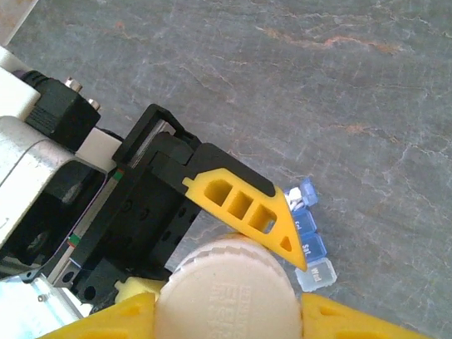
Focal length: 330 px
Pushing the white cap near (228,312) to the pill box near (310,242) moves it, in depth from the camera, farther
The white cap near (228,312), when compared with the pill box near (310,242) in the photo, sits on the left.
